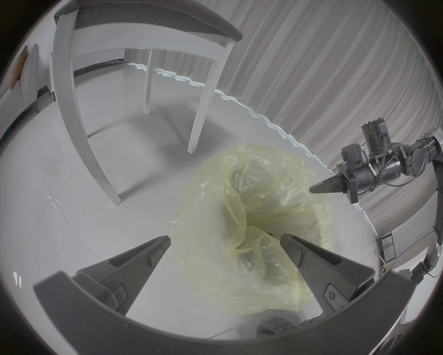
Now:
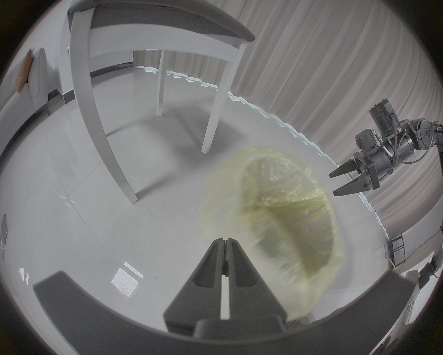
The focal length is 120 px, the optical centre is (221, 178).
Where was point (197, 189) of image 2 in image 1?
[182, 190]
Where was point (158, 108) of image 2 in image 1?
[144, 106]
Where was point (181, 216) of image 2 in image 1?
[164, 218]
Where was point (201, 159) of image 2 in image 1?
[187, 158]
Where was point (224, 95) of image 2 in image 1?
[210, 94]
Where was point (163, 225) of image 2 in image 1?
[147, 227]
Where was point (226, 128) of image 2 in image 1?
[214, 128]
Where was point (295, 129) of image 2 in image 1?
[284, 130]
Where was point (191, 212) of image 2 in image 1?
[175, 214]
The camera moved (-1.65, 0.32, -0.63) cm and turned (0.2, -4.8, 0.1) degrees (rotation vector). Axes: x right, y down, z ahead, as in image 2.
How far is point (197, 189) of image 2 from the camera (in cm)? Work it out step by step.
Match in image 1: (182, 190)
Lens distortion: small
Without the rotation = (182, 190) rotated by (-0.2, 4.8, -0.1) degrees = (193, 190)
Parallax in x = 193 - 197 = -4 px, too small to triangulate
Depth by eye ≈ 40.7 cm
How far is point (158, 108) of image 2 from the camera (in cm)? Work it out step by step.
Match in image 1: (144, 106)
Lens distortion: too large to triangulate
Depth by eye ≈ 53.7 cm
